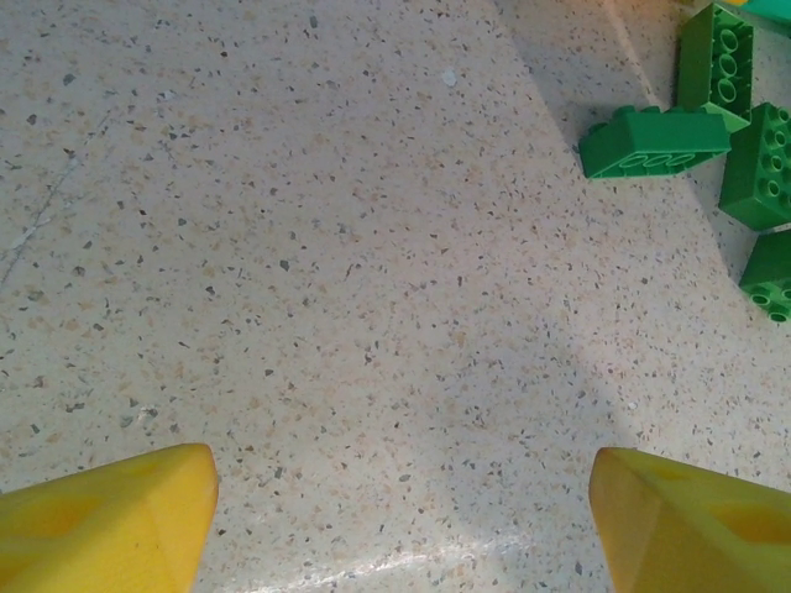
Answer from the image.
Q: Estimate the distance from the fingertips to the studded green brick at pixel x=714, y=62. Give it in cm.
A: 28.4 cm.
